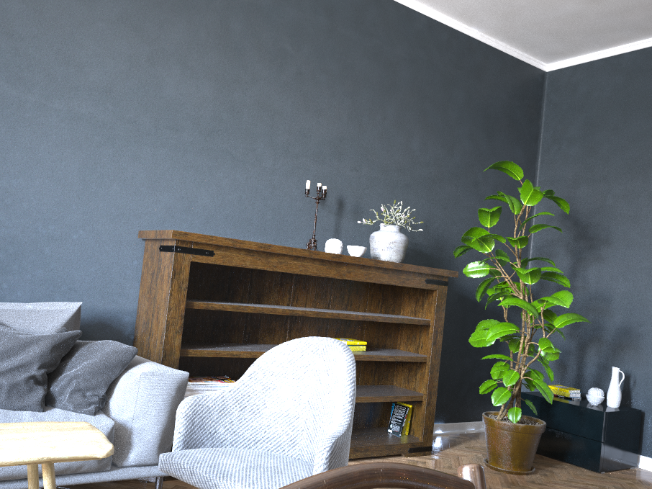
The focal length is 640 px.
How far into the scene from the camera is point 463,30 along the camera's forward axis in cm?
471

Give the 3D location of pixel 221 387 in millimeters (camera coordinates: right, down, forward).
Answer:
(-521, 710, 3167)

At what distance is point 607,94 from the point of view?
483 cm

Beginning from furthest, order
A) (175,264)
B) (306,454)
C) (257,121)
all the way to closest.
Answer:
(257,121), (175,264), (306,454)

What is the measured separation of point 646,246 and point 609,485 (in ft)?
5.51

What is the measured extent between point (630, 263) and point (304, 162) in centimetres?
245

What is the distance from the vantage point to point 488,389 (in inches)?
157

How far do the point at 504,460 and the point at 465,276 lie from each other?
57.3 inches

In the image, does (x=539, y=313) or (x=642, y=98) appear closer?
(x=539, y=313)

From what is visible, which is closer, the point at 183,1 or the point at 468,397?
the point at 183,1

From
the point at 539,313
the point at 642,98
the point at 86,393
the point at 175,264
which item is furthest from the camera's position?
the point at 642,98

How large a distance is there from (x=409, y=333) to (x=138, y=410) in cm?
221

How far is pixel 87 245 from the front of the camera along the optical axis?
10.4ft

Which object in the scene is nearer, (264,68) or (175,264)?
(175,264)

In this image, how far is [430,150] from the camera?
4.54 meters

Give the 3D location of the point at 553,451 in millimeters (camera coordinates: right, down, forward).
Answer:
(1518, 1381, 4222)

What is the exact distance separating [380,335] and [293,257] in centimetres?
114

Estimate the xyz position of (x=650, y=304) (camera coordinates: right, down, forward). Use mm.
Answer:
(2228, 411, 4356)

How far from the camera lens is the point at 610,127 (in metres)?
4.77

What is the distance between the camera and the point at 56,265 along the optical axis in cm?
309

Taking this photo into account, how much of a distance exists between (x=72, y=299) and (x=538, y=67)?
4.03 metres

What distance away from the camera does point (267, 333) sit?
373 cm

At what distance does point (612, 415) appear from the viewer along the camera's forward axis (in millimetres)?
4028
